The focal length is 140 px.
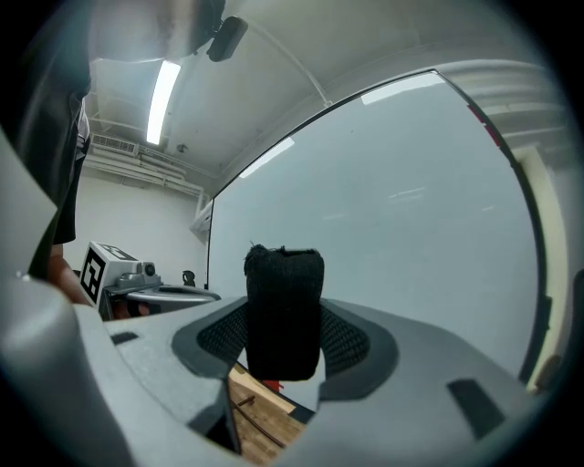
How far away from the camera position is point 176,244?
8.190ft

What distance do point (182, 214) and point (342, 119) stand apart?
3.498m

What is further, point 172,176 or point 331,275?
point 172,176

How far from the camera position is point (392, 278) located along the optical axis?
217mm

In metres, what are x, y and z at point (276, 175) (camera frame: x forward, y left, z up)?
(0.477, 0.050, 0.209)

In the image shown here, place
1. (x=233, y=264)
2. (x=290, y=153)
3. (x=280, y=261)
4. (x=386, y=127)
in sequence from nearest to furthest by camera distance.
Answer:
(x=280, y=261), (x=386, y=127), (x=290, y=153), (x=233, y=264)

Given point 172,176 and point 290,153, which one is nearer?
point 290,153

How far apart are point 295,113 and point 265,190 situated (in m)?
1.971

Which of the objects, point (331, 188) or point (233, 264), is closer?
point (331, 188)

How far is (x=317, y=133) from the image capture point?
0.387 meters

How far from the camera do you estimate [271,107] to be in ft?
5.321

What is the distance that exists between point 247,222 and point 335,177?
0.378 metres

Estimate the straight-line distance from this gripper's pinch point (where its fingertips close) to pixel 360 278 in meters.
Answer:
0.215

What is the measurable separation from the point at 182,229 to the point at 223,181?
55.81 inches

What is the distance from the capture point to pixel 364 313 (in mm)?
63

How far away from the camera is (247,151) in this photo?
2297 mm

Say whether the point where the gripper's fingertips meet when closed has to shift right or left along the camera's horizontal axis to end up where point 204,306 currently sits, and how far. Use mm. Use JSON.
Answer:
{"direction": "left", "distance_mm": 43}

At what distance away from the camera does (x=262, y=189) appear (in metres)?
0.522

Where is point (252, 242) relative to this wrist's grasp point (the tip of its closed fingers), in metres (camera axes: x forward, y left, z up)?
(0.396, 0.136, 0.019)

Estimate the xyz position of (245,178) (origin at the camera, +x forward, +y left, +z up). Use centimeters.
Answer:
(63.7, 22.6, 27.1)

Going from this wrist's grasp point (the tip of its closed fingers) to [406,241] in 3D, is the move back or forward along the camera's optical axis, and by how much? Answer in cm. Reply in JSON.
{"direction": "forward", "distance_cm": 10.5}

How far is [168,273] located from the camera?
2.275 m

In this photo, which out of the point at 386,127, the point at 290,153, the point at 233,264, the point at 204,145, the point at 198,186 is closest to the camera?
the point at 386,127

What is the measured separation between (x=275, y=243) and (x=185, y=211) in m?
3.335

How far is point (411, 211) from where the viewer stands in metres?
0.212

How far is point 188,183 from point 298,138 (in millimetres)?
3141

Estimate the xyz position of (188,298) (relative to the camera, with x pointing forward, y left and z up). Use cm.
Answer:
(11.7, 10.7, -6.9)
